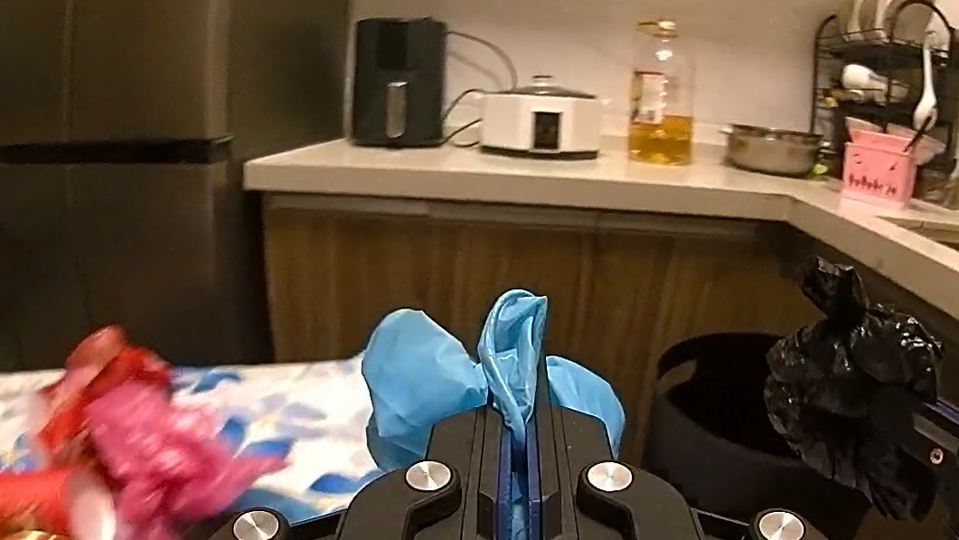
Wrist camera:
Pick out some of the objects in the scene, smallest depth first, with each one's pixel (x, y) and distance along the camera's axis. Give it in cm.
- red plastic bag: [104, 361]; 30.1 cm
- white rice cooker: [541, 118]; 113.4 cm
- black air fryer: [398, 92]; 116.8 cm
- metal pot: [773, 151]; 122.1 cm
- cooking oil bottle: [661, 127]; 122.8 cm

